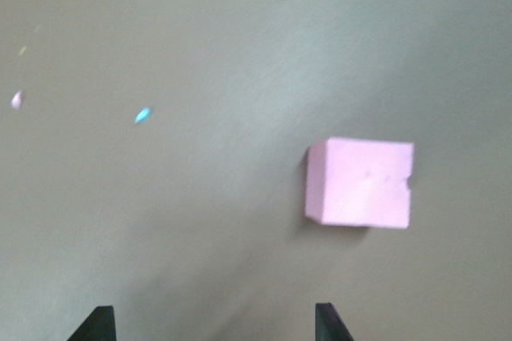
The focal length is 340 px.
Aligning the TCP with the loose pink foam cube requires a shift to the right.
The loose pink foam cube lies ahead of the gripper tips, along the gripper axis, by 0.08 m.
